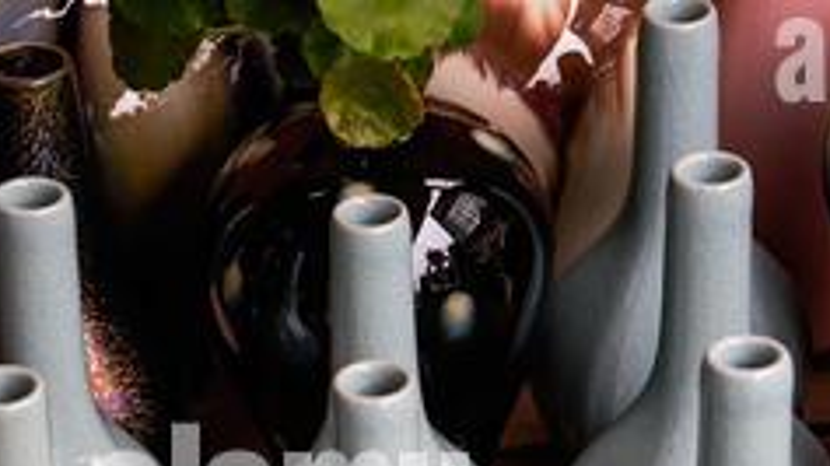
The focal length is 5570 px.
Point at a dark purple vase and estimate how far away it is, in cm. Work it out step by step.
Location: (450, 268)
Edge pixels: (211, 261), (548, 275)
Apparent size = sqrt((548 - 211)^2 + (275 - 261)^2) = 337 px
Physical size: about 11.7 cm
Distance from the camera = focal length * physical size / apparent size = 5570 * 11.7 / 337 = 193.4 cm
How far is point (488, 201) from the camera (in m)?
1.933
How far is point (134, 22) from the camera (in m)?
1.923
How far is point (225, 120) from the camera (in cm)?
204.9
